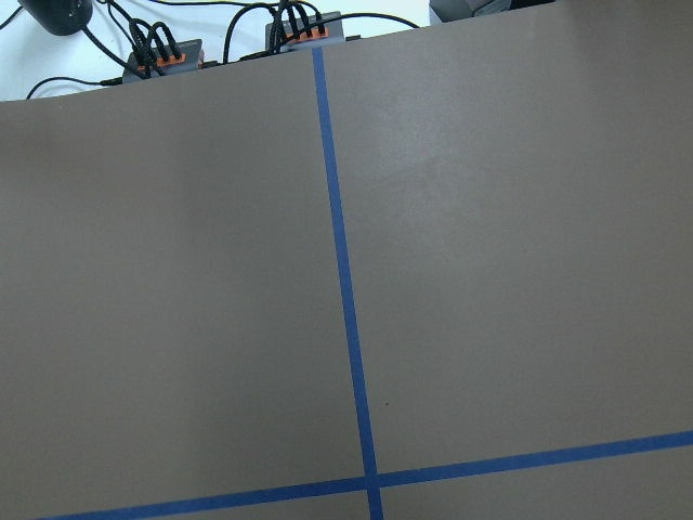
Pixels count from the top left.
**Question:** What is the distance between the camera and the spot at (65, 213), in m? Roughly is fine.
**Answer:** 0.48 meters

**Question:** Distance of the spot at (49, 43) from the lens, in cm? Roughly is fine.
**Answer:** 65 centimeters

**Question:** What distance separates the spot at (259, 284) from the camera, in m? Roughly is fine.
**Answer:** 0.44 meters

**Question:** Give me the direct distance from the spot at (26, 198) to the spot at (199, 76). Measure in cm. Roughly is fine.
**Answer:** 21 centimeters

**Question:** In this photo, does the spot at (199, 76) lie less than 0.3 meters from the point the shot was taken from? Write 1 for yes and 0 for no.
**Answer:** 0

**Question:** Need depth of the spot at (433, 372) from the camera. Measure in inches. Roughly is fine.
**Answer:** 16 inches

